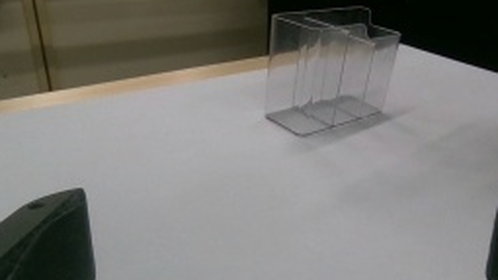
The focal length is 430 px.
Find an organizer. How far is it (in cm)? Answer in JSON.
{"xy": [332, 51], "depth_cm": 37.1}
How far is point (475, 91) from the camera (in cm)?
55.0
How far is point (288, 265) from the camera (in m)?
0.254
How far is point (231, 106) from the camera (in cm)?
45.5
